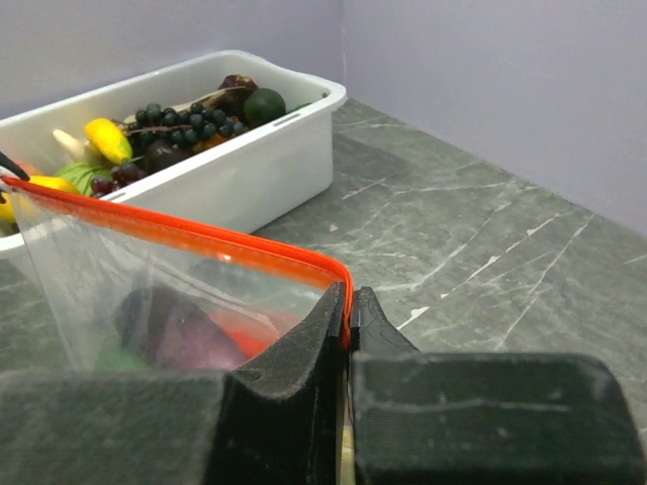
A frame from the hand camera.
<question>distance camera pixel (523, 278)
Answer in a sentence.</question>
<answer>It's about 47.1 centimeters away.</answer>
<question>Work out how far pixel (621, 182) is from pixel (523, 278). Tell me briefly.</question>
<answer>Looks like 18.0 centimeters.</answer>
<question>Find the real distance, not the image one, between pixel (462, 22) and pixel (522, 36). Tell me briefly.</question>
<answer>~10.2 centimeters</answer>
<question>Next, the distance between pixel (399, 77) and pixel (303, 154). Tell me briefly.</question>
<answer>30.8 centimeters or so.</answer>
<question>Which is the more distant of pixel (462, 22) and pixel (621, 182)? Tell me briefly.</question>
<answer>pixel (462, 22)</answer>
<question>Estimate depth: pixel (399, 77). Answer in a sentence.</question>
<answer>It's 76.1 centimeters away.</answer>
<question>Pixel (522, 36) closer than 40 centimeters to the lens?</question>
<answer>No</answer>
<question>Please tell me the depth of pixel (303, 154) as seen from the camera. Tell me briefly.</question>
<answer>Roughly 56.7 centimeters.</answer>
